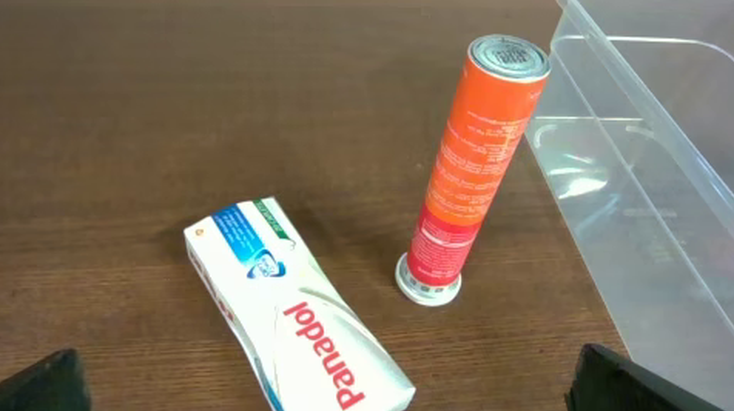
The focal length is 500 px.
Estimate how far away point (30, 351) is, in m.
0.227
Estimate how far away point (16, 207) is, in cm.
28.2
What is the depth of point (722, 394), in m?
0.201
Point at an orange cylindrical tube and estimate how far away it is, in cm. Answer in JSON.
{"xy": [506, 65], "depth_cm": 16.1}
